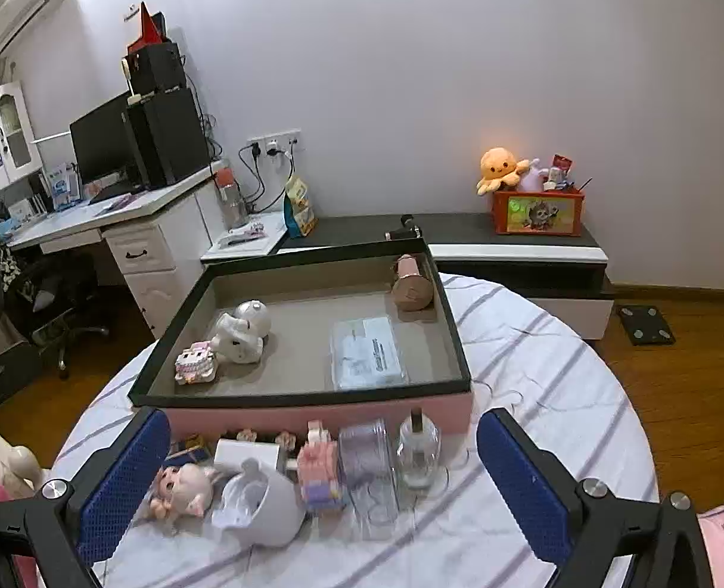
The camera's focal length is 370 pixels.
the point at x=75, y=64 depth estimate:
1.22 m
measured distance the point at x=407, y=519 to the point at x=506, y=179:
1.15 m
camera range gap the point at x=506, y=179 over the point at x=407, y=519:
0.91 m
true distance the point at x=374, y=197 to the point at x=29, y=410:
2.00 m
